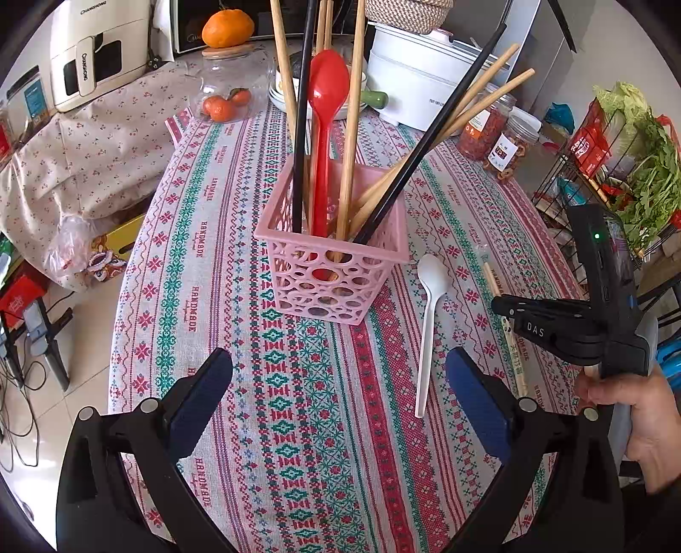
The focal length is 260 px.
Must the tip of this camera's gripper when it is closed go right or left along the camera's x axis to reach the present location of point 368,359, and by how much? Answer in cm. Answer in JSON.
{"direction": "right", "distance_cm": 2.2}

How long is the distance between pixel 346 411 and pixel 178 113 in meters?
0.578

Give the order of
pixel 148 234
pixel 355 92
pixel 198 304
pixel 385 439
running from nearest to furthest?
pixel 355 92 < pixel 385 439 < pixel 198 304 < pixel 148 234

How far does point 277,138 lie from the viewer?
32.7cm

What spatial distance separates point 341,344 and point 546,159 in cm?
239.7

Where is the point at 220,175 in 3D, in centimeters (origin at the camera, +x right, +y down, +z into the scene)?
(-14.3, -12.1, 27.2)

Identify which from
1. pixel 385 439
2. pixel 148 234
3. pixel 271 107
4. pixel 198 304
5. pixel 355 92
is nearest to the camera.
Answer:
pixel 355 92

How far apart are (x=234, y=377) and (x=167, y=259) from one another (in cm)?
13.1

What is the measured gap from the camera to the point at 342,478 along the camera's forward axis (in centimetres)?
14.6

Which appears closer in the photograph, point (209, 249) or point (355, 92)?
point (355, 92)

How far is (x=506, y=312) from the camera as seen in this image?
209 mm

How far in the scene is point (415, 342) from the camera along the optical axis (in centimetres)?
21.1

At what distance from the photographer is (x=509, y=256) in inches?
11.29

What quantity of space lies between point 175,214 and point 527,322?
13.31 inches

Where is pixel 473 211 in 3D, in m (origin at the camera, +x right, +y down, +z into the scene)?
(0.181, -0.091, 0.318)

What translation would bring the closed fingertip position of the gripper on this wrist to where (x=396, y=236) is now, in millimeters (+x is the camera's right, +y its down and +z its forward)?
(30, -57, 6)

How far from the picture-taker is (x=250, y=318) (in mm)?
200

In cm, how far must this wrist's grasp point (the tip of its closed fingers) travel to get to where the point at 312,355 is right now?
7.0

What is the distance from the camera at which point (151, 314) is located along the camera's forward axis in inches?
7.21

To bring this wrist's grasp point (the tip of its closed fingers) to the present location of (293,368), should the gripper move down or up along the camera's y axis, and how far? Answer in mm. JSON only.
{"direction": "down", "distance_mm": 33}

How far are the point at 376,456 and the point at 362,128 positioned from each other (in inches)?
17.01

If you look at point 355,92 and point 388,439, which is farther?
point 388,439

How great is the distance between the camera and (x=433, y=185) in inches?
12.99

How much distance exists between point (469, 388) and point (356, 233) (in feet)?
0.401

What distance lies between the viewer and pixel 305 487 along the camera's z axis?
13.9 centimetres

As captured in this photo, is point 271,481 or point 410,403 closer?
point 271,481

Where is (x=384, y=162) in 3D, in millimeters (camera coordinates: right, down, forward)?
(62, -161, 336)
